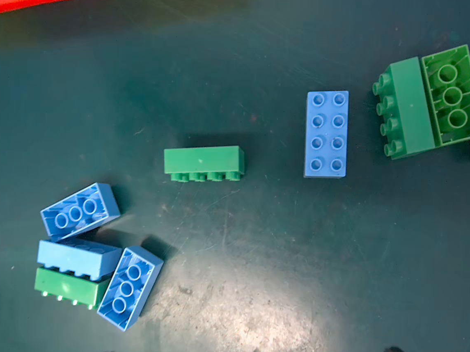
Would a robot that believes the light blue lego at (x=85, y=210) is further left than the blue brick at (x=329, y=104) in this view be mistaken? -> no
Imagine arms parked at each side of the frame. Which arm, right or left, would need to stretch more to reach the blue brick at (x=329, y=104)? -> left
